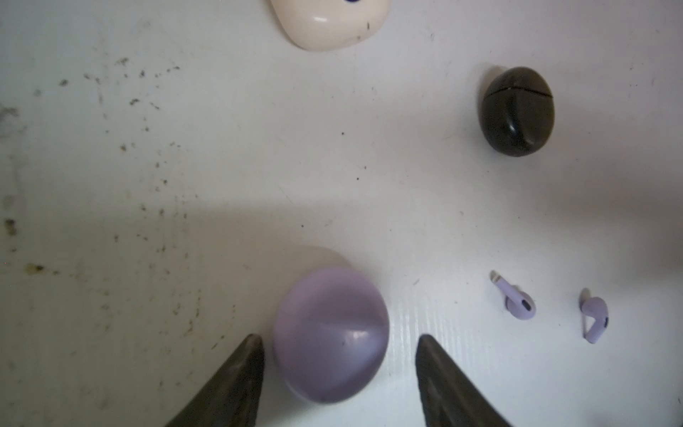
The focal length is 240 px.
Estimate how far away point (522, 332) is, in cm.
15.7
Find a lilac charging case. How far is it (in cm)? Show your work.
Location: (328, 372)
Edges: (273, 335), (388, 335)
Apparent size = 388 - 273 = 115 px
Actual size ≈ 4.5 cm
Depth = focal length * actual size / apparent size = 240 * 4.5 / 115 = 9.4 cm
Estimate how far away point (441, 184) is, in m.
0.135
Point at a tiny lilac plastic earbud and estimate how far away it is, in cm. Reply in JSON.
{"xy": [520, 304], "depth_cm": 14.0}
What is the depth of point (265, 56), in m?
0.102
